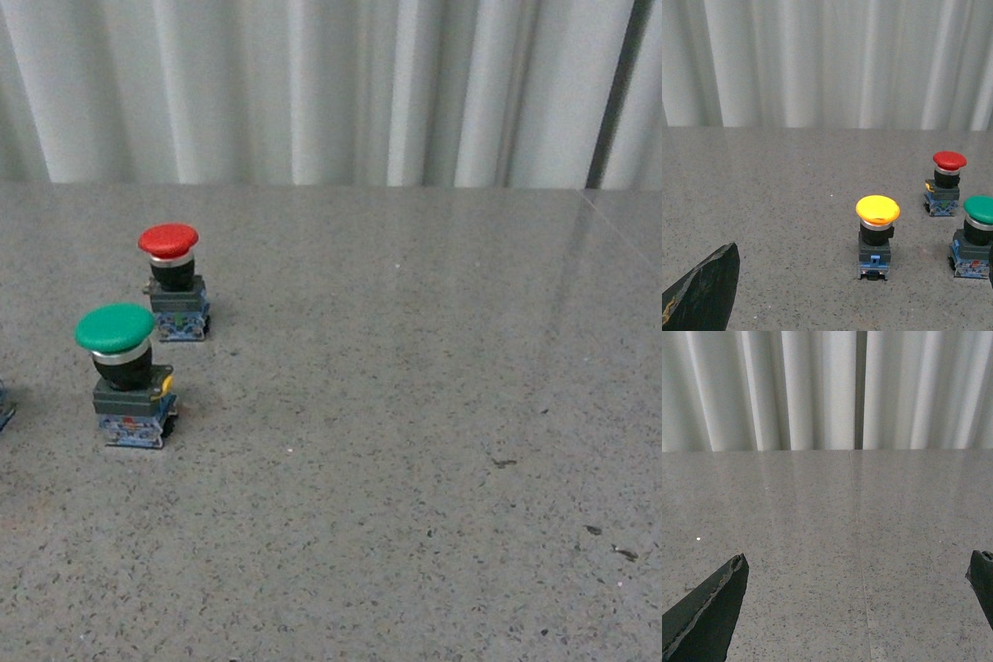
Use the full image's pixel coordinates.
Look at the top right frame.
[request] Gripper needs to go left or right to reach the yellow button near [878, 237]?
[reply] Right.
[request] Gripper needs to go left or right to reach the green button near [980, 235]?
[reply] Right.
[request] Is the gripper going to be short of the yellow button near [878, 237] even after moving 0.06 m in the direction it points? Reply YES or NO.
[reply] YES.
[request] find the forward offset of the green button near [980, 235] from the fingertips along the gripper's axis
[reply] 0.14 m.
